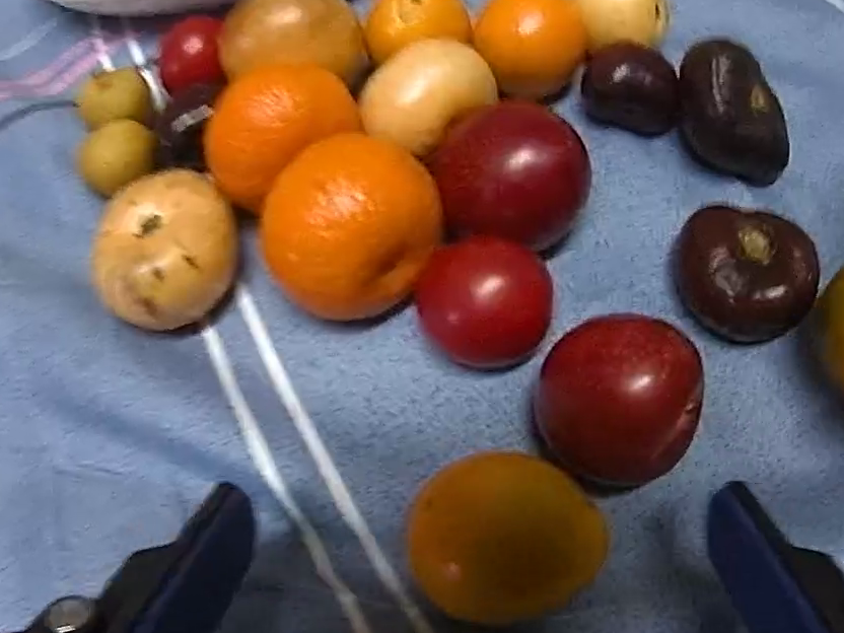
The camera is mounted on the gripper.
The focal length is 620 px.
Which way, left or right, should the red fruit at (481, 292) be dragged across the image to reach the orange fruit at (352, 223)?
Left.
Check this for me: is the orange fruit at (352, 223) wider than 0.063 m? Answer yes or no.
No.
Is the 0.016 m finger gap too small to fit the red fruit at (481, 292)? Answer yes or no.
Yes.
